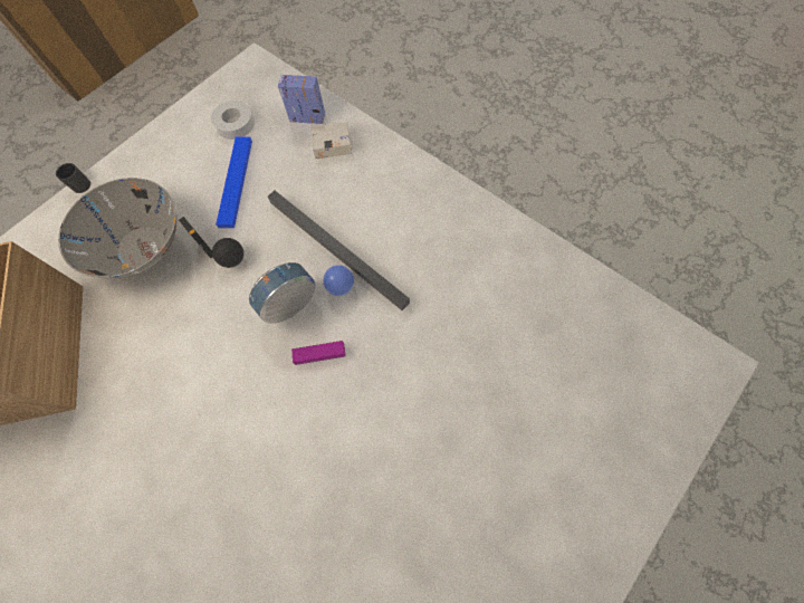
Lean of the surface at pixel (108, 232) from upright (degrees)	41
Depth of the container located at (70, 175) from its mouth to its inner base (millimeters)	30
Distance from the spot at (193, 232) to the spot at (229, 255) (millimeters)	53
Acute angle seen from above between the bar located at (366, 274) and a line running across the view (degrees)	42
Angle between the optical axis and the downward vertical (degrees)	23
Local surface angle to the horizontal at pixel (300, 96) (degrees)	90
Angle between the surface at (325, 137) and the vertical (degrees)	90
